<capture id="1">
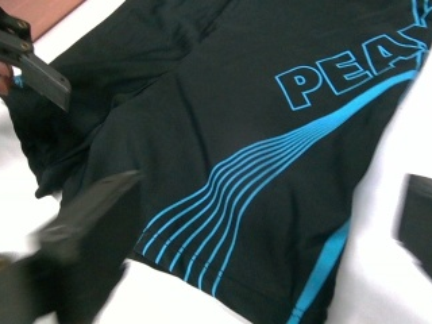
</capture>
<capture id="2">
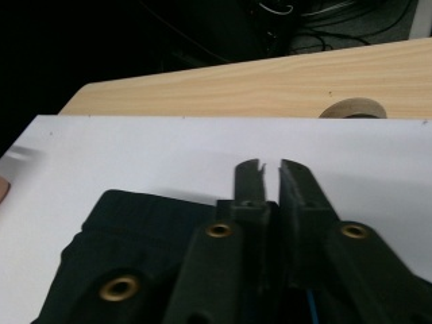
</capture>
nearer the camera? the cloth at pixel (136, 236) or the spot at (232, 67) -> The cloth at pixel (136, 236).
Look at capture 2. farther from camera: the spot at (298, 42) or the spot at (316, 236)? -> The spot at (298, 42).
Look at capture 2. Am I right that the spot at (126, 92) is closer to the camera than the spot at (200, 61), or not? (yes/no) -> Yes.
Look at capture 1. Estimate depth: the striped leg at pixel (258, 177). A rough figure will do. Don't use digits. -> Nineteen centimetres.
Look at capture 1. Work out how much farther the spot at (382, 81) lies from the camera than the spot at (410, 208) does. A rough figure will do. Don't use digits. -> Twelve centimetres.
